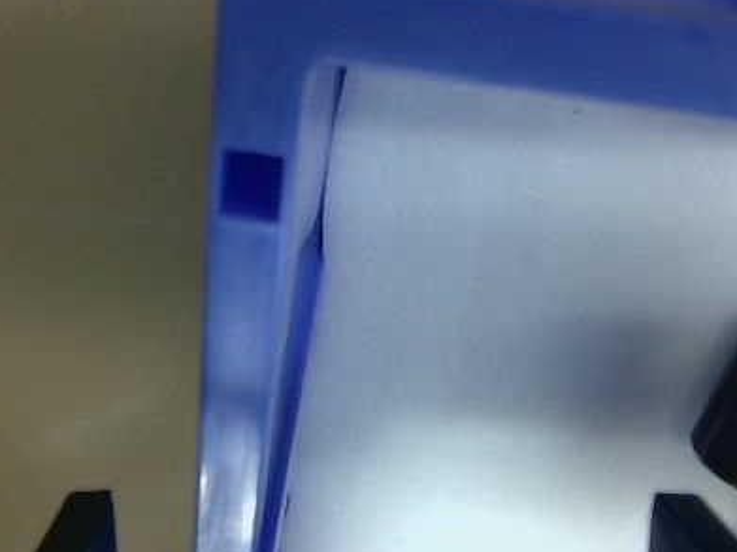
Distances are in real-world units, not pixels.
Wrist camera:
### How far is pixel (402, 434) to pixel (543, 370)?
2.0 in

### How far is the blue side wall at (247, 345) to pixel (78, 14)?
5.9 in

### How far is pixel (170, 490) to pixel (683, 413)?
7.4 in

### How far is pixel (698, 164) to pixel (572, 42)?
5.1 in

